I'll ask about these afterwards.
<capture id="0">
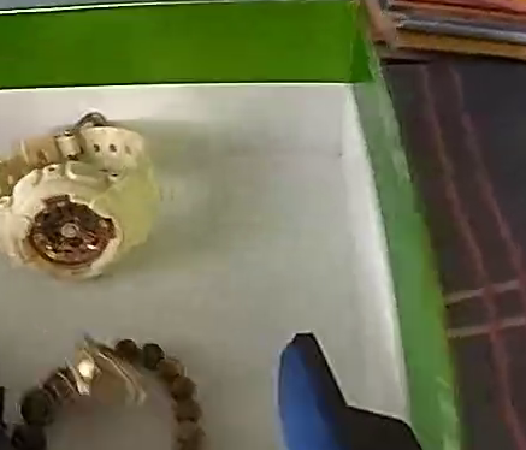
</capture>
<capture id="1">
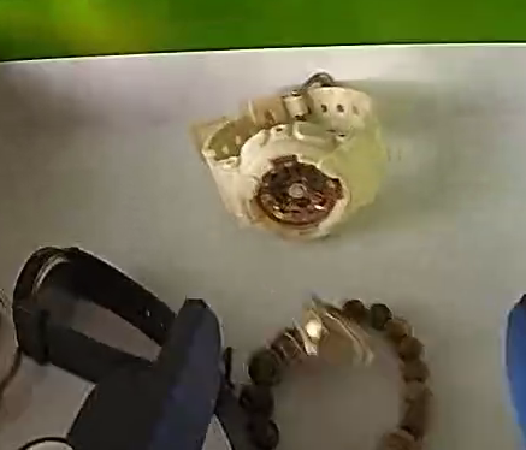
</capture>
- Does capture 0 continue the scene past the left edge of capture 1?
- No
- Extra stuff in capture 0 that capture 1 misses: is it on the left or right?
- Right
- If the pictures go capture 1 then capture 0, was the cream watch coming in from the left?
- No
